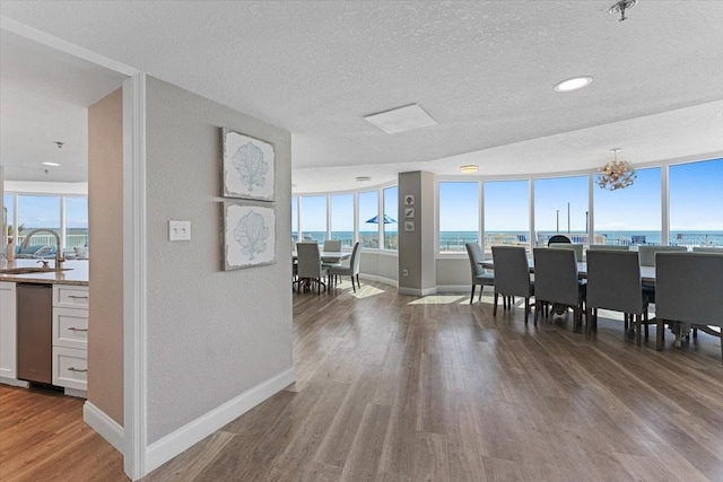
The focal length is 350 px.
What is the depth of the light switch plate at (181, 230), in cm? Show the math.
Opposite edges: (168, 230), (191, 230)
True size ≈ 12.7 cm
Size in pixels = 191 - 168 = 23 px
Distance = focal length · true size / size in pixels = 350 · 12.7 / 23 = 193.3 cm
